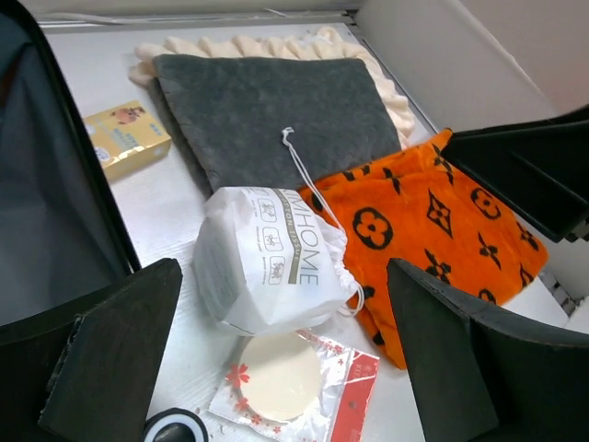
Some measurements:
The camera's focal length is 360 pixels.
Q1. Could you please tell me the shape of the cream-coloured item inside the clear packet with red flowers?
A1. Round, like a disc

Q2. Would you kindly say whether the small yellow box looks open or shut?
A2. Shut

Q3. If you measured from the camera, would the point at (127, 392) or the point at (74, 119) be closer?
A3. point at (127, 392)

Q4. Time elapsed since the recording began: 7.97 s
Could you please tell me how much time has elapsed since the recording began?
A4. 7.97 s

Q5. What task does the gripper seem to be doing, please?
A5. Possibly picking up or sorting household items

